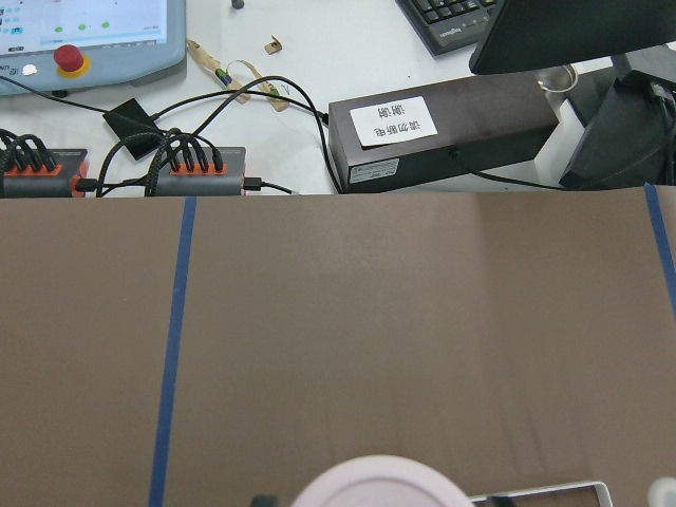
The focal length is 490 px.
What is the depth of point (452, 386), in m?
0.364
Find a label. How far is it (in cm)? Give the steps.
Location: (402, 120)
Edges: (356, 129), (430, 115)
Span in pixels = sqrt((430 - 356)^2 + (129 - 115)^2) = 75 px
Physical span: about 7.9 cm
Depth = focal length * physical span / span in pixels = 490 * 7.9 / 75 = 51.6 cm
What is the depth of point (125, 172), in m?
0.546
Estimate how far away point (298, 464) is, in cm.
34.1
